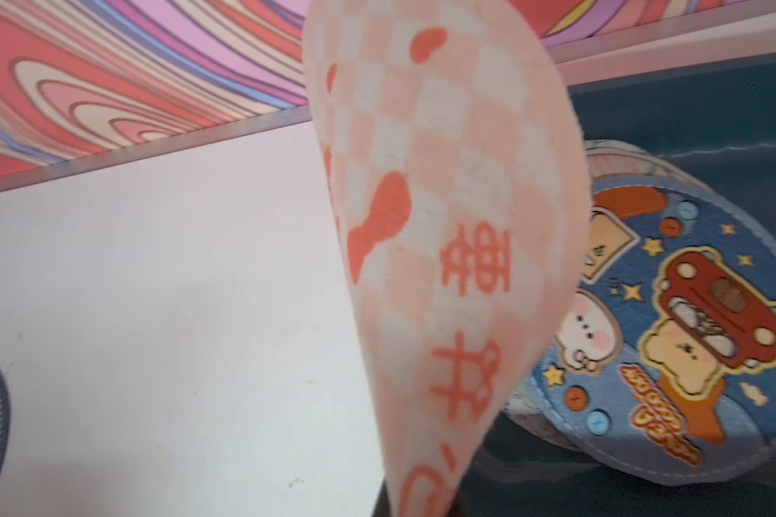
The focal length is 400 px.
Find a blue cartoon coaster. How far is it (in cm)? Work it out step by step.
Position in the image: (679, 376)
Opposite edges: (643, 477), (735, 206)
Size in pixels = sqrt((735 - 643)^2 + (477 - 206)^2) = 286 px
Actual size ≈ 16.6 cm
Distance = focal length * actual size / size in pixels = 400 * 16.6 / 286 = 23.2 cm
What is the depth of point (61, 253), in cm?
40.0
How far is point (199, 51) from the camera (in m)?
0.36
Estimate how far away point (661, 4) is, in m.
0.36
